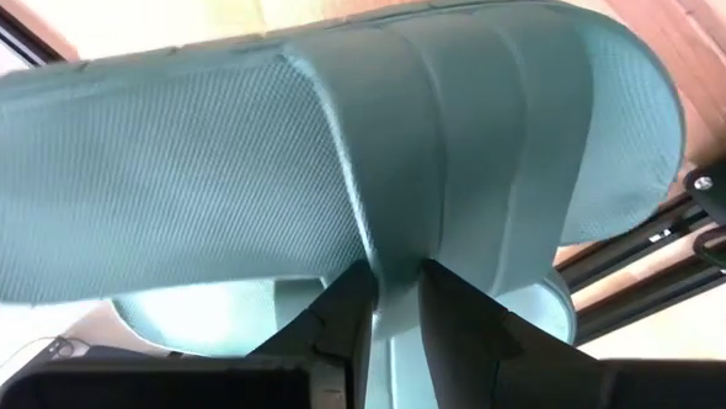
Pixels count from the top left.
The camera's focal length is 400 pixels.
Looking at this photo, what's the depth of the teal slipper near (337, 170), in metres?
0.097 metres
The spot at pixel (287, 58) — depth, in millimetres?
87 millimetres
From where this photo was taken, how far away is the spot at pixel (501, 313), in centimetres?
7.1 centimetres
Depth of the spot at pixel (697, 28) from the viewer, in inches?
10.0 inches
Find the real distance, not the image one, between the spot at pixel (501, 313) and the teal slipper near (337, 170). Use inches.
1.9 inches
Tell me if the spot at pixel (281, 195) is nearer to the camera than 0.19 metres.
yes
